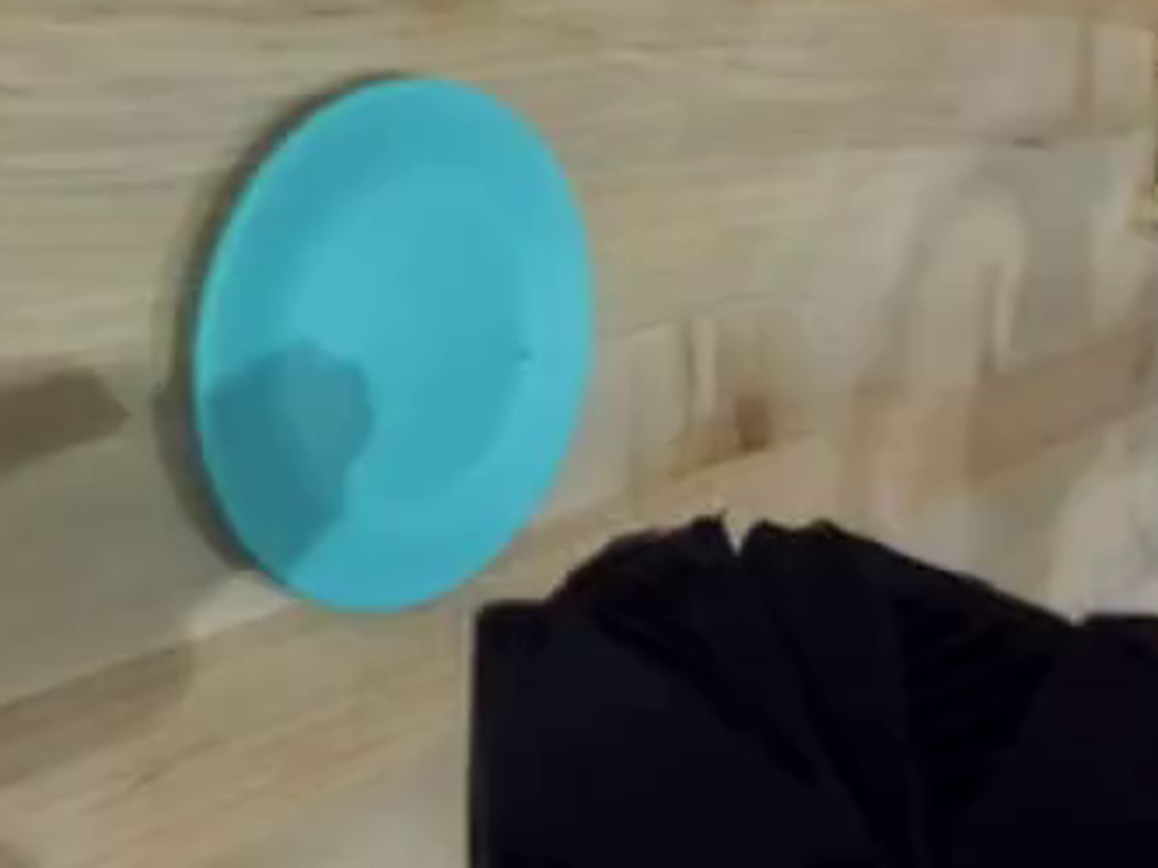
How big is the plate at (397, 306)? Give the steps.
Physical size ≈ 11.3 cm
Edge pixels: (390, 82), (390, 607)
Apparent size = 607 - 82 = 525 px
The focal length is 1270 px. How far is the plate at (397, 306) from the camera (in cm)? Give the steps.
Depth = focal length × physical size / apparent size = 1270 × 11.3 / 525 = 27.3 cm
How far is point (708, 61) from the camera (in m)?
0.341
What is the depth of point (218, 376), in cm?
24.2
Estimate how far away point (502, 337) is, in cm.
29.7
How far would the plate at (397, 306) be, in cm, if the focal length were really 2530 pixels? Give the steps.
Depth = focal length × physical size / apparent size = 2530 × 11.3 / 525 = 54.5 cm
